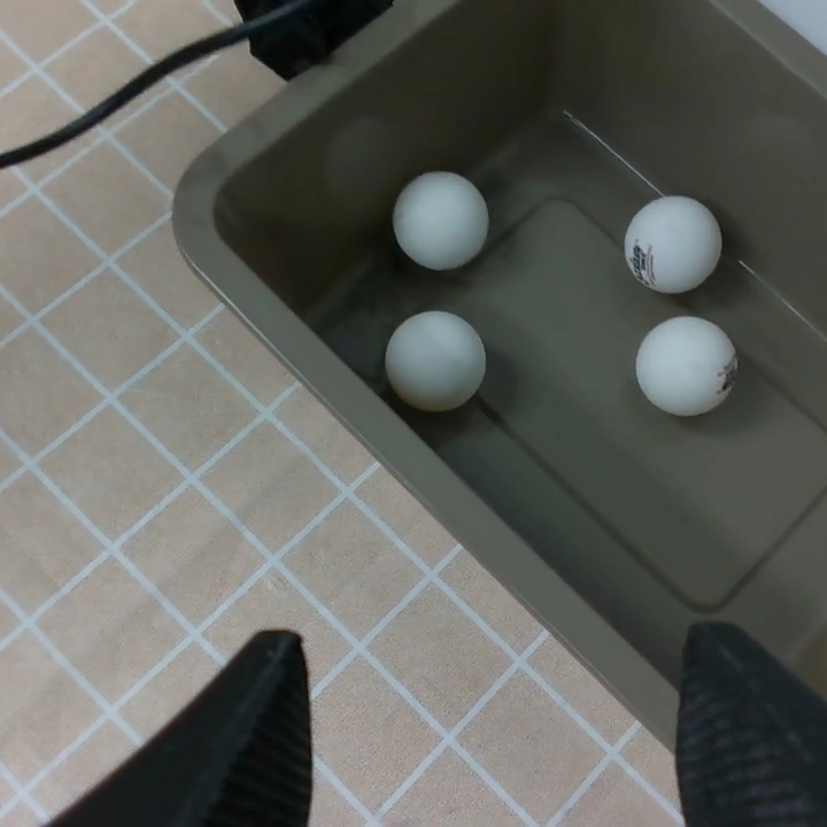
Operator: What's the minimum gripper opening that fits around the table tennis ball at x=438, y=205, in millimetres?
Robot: ~39 mm.
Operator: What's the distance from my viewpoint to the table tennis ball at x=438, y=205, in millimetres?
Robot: ~428 mm.
